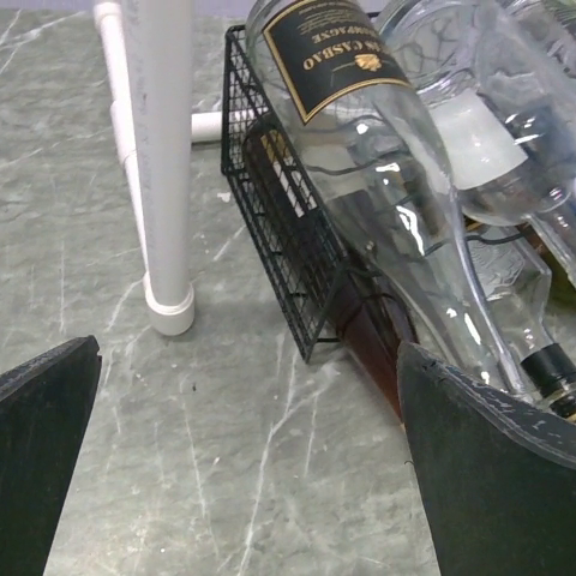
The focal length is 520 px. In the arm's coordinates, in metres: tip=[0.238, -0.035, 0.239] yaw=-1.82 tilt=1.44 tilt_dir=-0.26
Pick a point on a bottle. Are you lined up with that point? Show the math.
Bottle: pixel (345, 101)
Where the gripper would land, going straight down: (215, 498)
Gap right in the image ≈ 0.052 m
Gap up in the image ≈ 0.172 m
Image right, in the arm's axes = (cos(yaw), sin(yaw)) = (cos(-1.82), sin(-1.82)) = (-0.247, -0.969)
Image up, in the arm's axes = (-sin(yaw), cos(yaw)) = (0.969, -0.247)
Move = gap right * image right + gap up * image up = 0.052 * (-0.247, -0.969) + 0.172 * (0.969, -0.247) = (0.154, -0.093) m
Target = tip + move = (0.238, -0.035) + (0.154, -0.093) = (0.392, -0.128) m
Length of the move = sqrt(0.154^2 + (-0.093)^2) = 0.180 m
Lined up (within 0.02 m)? 0.180 >= 0.02, so no
